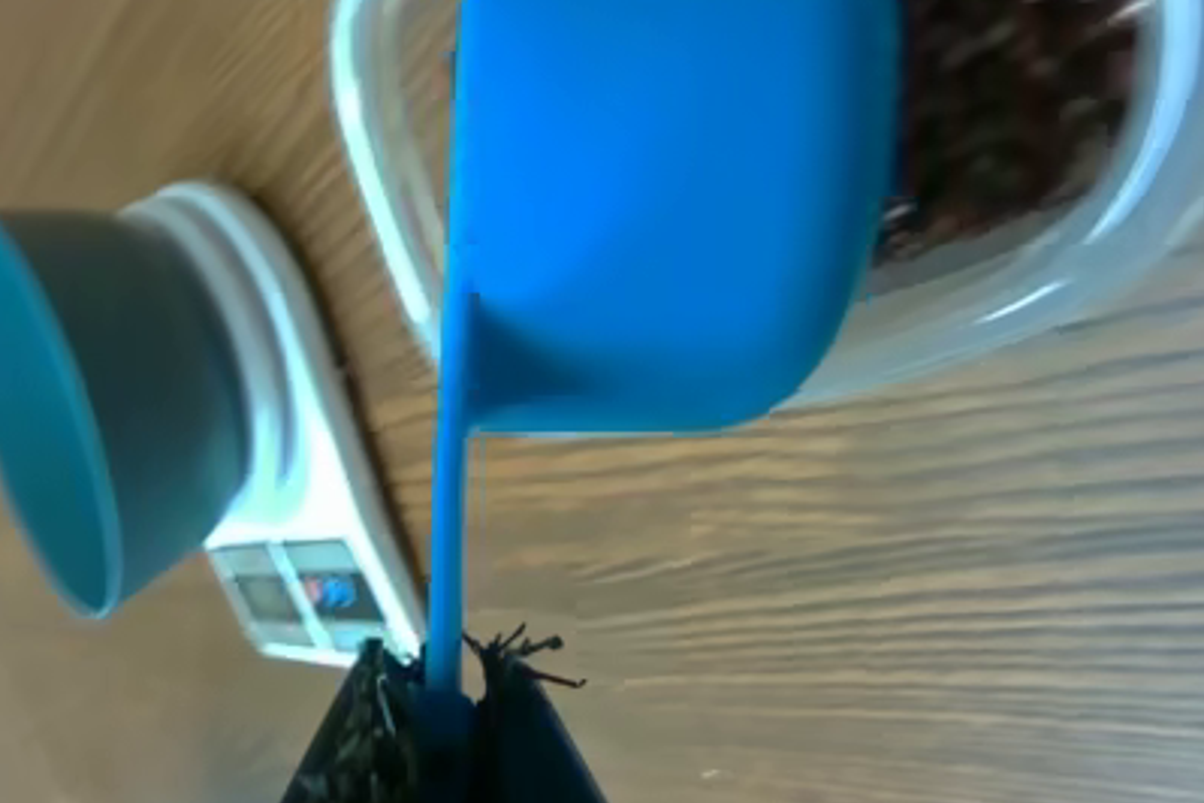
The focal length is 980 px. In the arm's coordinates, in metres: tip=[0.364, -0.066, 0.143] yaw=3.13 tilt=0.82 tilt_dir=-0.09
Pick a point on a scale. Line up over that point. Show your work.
Scale: pixel (303, 547)
Going straight down, the gripper lands at: (1042, 333)
Offset right in the picture: about -0.257 m
Offset up in the picture: about -0.163 m
Picture right, in the arm's axes = (cos(yaw), sin(yaw)) = (cos(3.13), sin(3.13)) = (-1.000, 0.012)
Picture up, in the arm's axes = (-sin(yaw), cos(yaw)) = (-0.012, -1.000)
Move = offset right * picture right + offset up * picture up = -0.257 * (-1.000, 0.012) + (-0.163) * (-0.012, -1.000) = (0.259, 0.160) m
Target = tip + move = (0.364, -0.066) + (0.259, 0.160) = (0.623, 0.094) m
Distance to move = sqrt(0.259^2 + 0.160^2) = 0.304 m
Lined up before the move (within 0.02 m)? 0.304 >= 0.02, so no
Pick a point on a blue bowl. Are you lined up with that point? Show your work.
Blue bowl: pixel (95, 348)
Going straight down, the gripper lands at: (1042, 333)
Offset right in the picture: about -0.253 m
Offset up in the picture: about -0.051 m
Picture right, in the arm's axes = (cos(yaw), sin(yaw)) = (cos(3.13), sin(3.13)) = (-1.000, 0.012)
Picture up, in the arm's axes = (-sin(yaw), cos(yaw)) = (-0.012, -1.000)
Move = offset right * picture right + offset up * picture up = -0.253 * (-1.000, 0.012) + (-0.051) * (-0.012, -1.000) = (0.254, 0.048) m
Target = tip + move = (0.364, -0.066) + (0.254, 0.048) = (0.618, -0.018) m
Distance to move = sqrt(0.254^2 + 0.048^2) = 0.258 m
Lined up (within 0.02 m)? 0.258 >= 0.02, so no
